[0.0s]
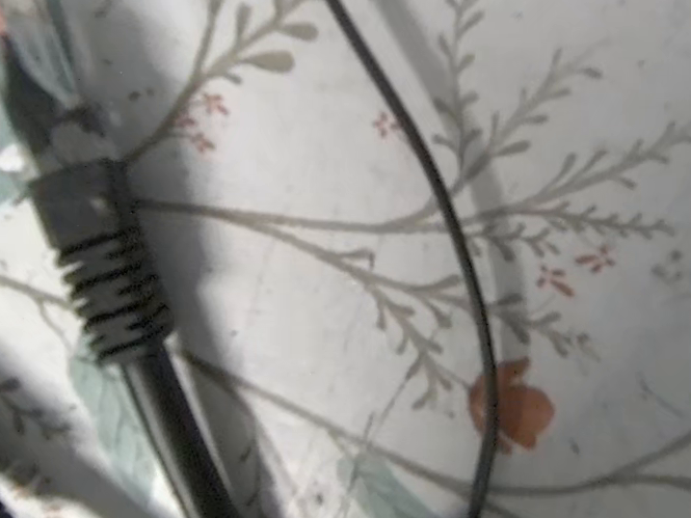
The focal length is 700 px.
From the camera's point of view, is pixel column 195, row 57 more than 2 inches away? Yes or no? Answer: yes
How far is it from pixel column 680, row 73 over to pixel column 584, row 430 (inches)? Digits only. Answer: 1.7
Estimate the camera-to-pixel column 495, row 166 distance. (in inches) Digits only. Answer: 3.3
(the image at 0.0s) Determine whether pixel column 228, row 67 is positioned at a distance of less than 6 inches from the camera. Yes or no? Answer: yes
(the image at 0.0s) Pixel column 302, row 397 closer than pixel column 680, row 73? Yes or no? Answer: no
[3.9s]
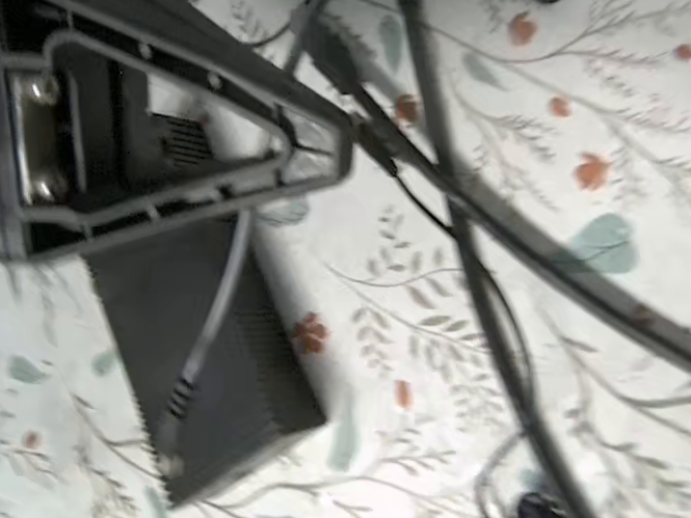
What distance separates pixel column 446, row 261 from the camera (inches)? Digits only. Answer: 10.2
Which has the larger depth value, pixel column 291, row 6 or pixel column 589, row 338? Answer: pixel column 291, row 6
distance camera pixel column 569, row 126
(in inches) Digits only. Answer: 9.2
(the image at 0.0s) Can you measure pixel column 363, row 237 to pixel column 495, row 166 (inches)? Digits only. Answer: 0.7
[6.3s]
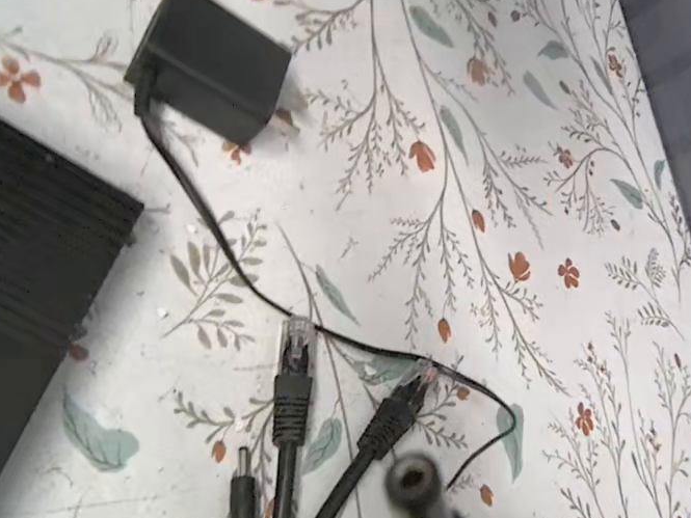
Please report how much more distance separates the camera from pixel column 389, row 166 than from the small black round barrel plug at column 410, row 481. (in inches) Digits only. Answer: 9.8
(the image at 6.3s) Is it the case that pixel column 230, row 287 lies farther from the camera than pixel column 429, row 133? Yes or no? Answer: no
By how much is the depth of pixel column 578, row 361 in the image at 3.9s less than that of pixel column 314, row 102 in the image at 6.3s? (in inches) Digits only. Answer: 3.2
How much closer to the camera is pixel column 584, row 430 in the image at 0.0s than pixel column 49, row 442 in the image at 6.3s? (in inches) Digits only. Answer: 5.4
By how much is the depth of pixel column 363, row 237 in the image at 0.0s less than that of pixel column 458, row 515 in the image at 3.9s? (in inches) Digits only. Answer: 6.5
